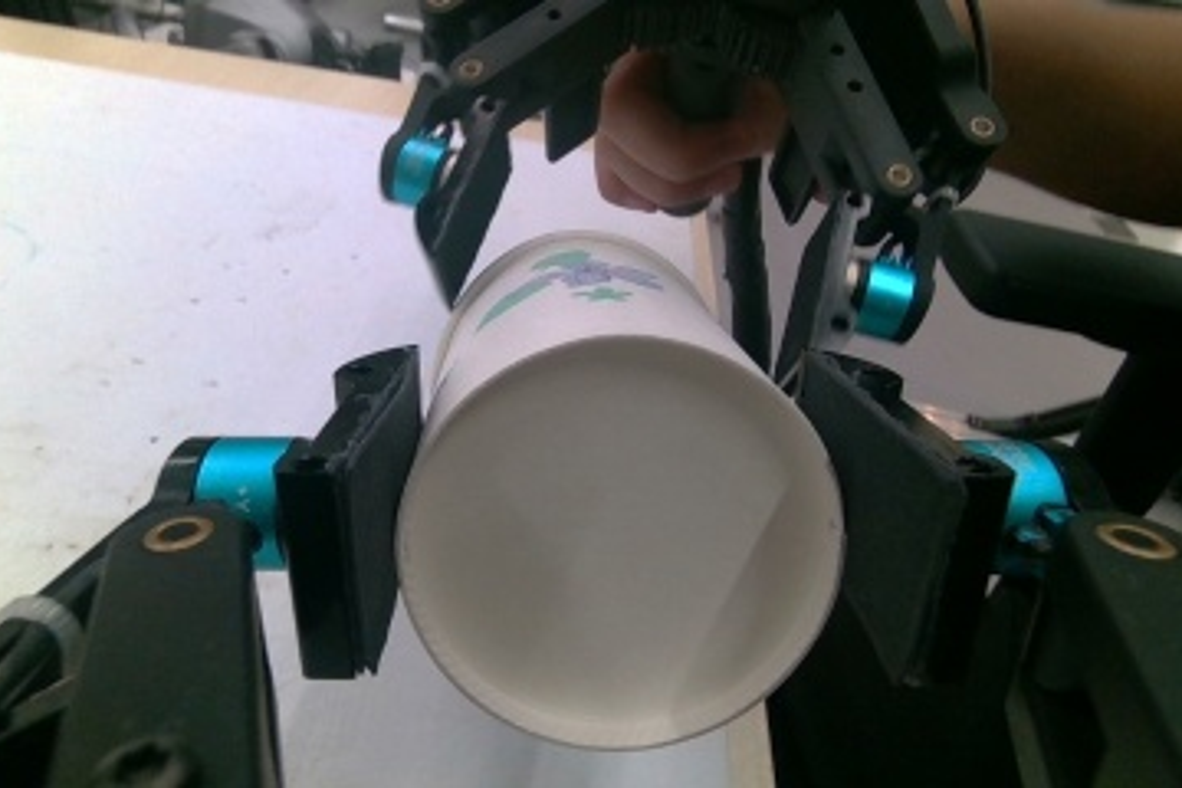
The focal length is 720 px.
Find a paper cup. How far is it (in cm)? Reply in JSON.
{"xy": [618, 503], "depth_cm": 8.3}
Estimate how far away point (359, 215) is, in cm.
37.7
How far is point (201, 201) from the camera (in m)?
0.366
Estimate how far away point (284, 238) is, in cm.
35.2
